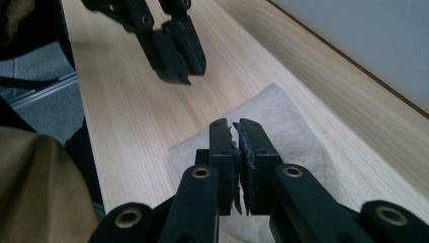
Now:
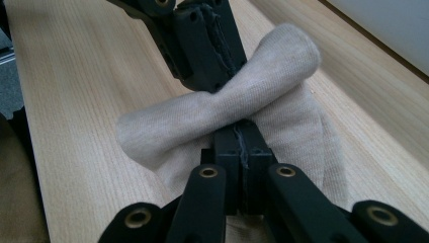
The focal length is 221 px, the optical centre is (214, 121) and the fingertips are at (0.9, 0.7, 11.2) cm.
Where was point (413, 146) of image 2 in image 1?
[418, 181]
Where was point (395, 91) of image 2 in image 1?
[401, 130]
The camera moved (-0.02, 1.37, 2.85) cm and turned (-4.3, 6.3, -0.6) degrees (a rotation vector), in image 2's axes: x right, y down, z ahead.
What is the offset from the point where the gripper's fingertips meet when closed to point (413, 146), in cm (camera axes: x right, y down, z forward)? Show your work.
Match in image 1: (418, 181)
Lens distortion: small
Without the rotation = (418, 181) rotated by (4.3, -6.3, 0.6) degrees = (374, 161)
Shift in x = 374 - 413 = -39 px
Pixels from centre = 374 - 214 = 160 px
Depth = (focal length * move right - pixels from centre * move ahead) / shift = (221 * (-0.02) - 160 * 2.85) / (-39) = (-4.42 - 456) / (-39) = -460.42 / (-39) = 11.8 cm
Right of the camera ≈ 10.8 cm
Down from the camera ≈ 1.3 cm
Offset = (right, down, depth) - fingertips = (10.8, 1.3, 11.8) - (0.9, 0.7, 11.2) = (9.9, 0.6, 0.6) cm
Would the fingertips close on that exact spot? no
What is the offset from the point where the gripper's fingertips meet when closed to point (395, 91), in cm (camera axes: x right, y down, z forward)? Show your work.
Match in image 1: (401, 130)
Lens distortion: small
Without the rotation = (401, 130) rotated by (4.3, -6.3, 0.6) degrees = (363, 115)
Shift in x = 363 - 395 = -32 px
Pixels from centre = 363 - 214 = 149 px
Depth = (focal length * move right - pixels from centre * move ahead) / shift = (221 * (-0.02) - 149 * 2.85) / (-32) = (-4.42 - 424.65) / (-32) = -429.07 / (-32) = 13.4 cm
Right of the camera = (x - centre x) * depth / focal length = (395 - 214) * 13.4 / 221 = 11.0 cm
Down from the camera = (y - centre y) * depth / focal length = (91 - 121) * 13.4 / 221 = -1.8 cm
Offset = (right, down, depth) - fingertips = (11.0, -1.8, 13.4) - (0.9, 0.7, 11.2) = (10.1, -2.5, 2.2) cm
Would the fingertips close on that exact spot? no
